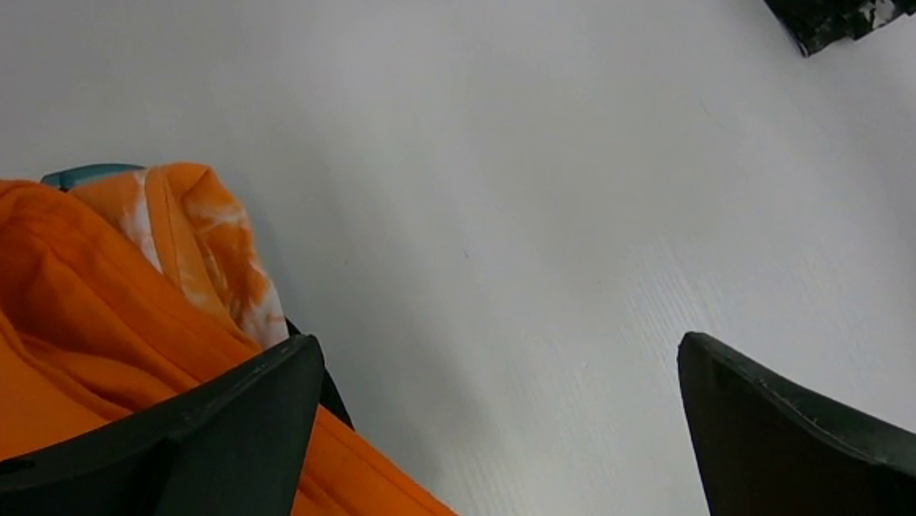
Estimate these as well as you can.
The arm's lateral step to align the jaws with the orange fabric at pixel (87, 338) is 7.2 in to the left.
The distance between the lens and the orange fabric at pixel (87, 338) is 10.9 in.
